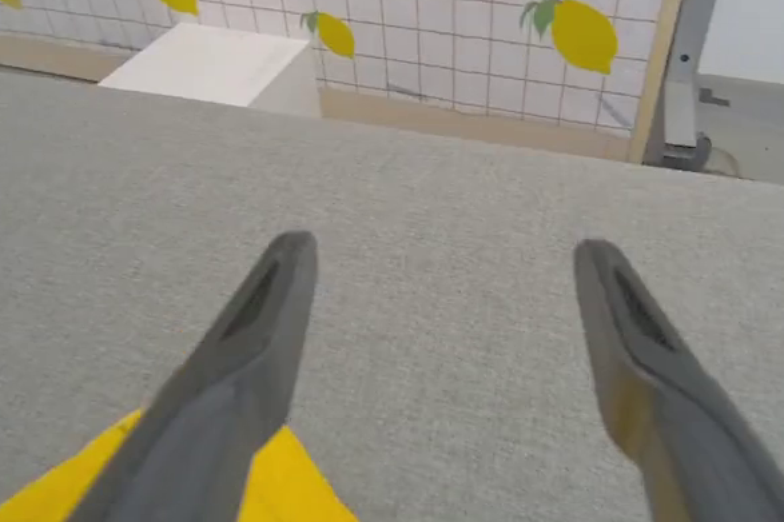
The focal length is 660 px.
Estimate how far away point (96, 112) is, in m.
0.398
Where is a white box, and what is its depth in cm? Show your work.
Position in the image: (237, 68)
Edges: (136, 53), (314, 79)
Span in pixels = sqrt((314 - 136)**2 + (79 - 53)**2) = 180 px
Real span ~ 24.5 cm
Depth = focal length * real span / span in pixels = 660 * 24.5 / 180 = 89.8 cm
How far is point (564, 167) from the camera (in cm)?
35.7
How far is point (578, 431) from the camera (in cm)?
22.6
